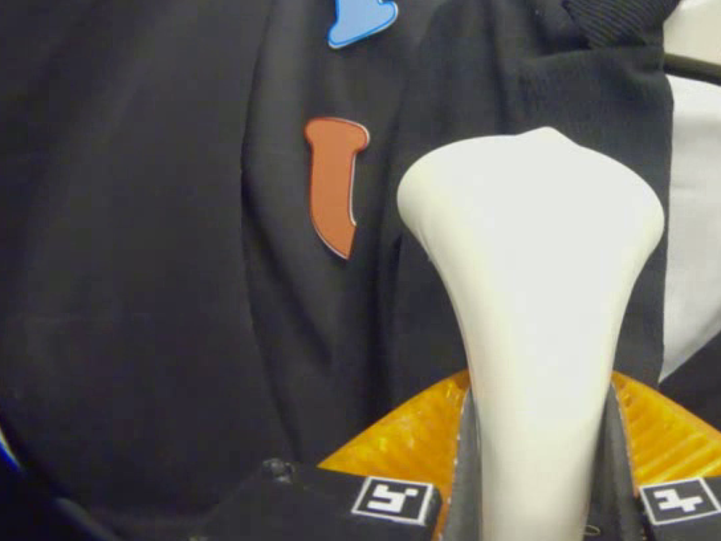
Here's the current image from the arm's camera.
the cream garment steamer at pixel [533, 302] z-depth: 11.9 cm
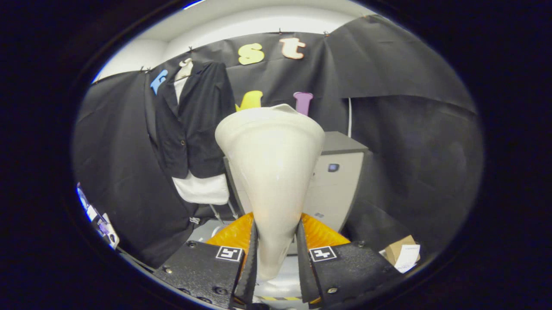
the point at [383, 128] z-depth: 66.2 cm
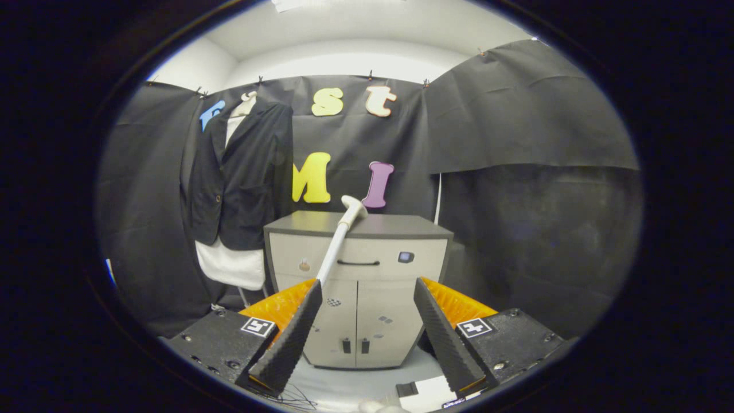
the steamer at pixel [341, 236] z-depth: 45.5 cm
